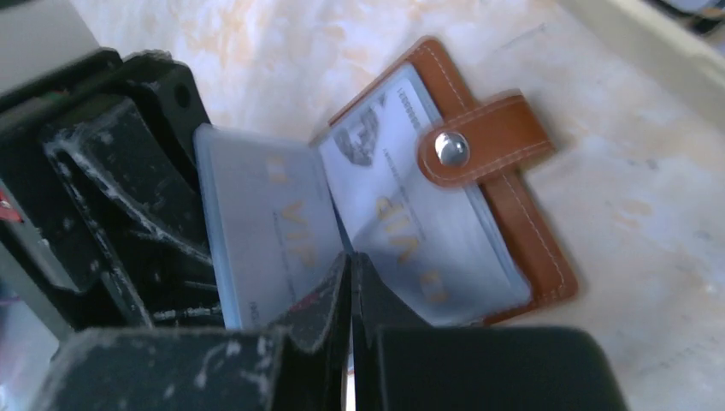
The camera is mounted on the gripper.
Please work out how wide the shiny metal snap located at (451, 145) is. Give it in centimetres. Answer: Approx. 1.0 centimetres.
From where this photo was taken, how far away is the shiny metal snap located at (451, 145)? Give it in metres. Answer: Approx. 0.116 metres.
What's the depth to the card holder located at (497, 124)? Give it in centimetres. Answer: Approx. 11.1 centimetres.
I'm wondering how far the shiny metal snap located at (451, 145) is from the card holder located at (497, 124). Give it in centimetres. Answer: Approx. 1.5 centimetres.
